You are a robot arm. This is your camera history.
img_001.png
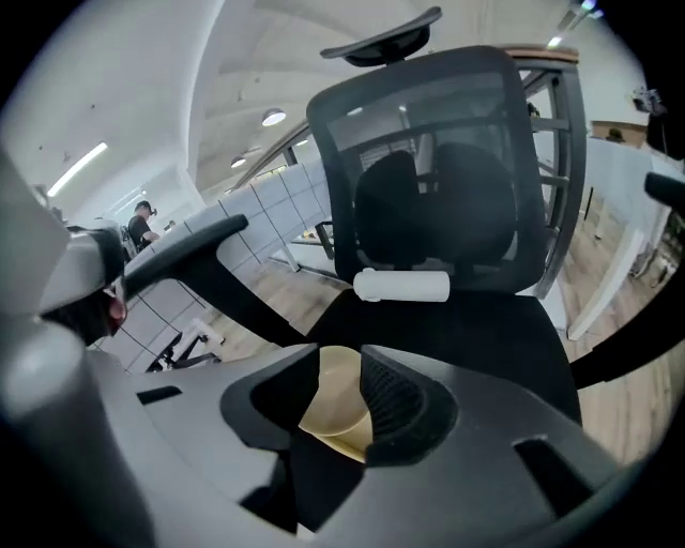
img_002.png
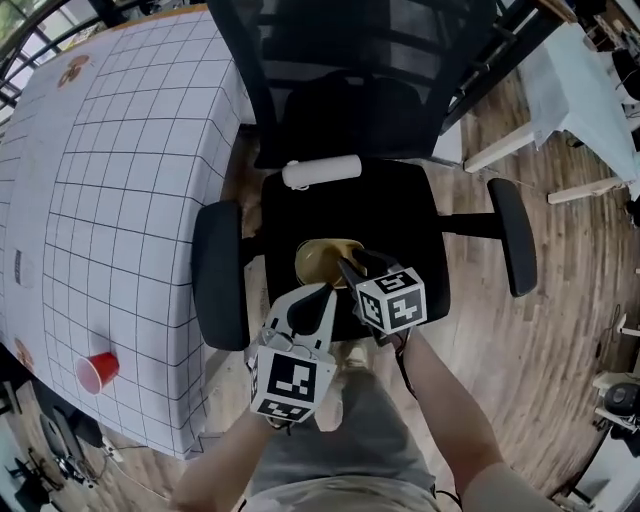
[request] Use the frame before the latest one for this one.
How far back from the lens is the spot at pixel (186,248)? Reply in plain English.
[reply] 0.162 m from the camera.
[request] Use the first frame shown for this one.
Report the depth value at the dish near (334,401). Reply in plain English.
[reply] The depth is 0.201 m.
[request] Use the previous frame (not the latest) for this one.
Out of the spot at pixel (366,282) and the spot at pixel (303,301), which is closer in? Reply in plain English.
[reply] It's the spot at pixel (366,282).
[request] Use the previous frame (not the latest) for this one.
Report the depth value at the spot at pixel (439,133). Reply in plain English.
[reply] 0.230 m.
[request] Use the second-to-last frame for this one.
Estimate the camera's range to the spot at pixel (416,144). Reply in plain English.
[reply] Close to 0.259 m.
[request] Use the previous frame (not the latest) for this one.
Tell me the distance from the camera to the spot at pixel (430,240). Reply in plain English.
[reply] 0.305 m.
